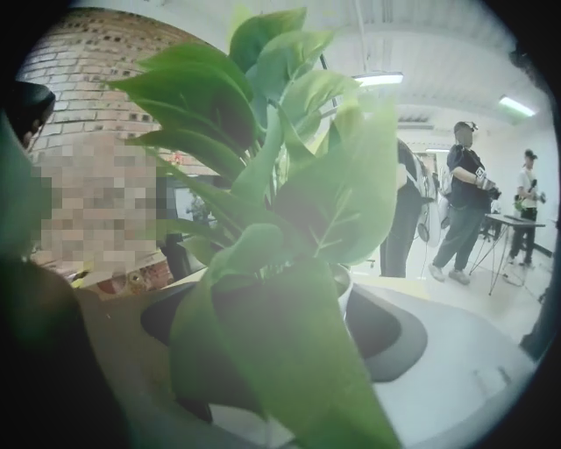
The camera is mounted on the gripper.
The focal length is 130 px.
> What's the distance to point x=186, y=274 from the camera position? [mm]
359 millimetres
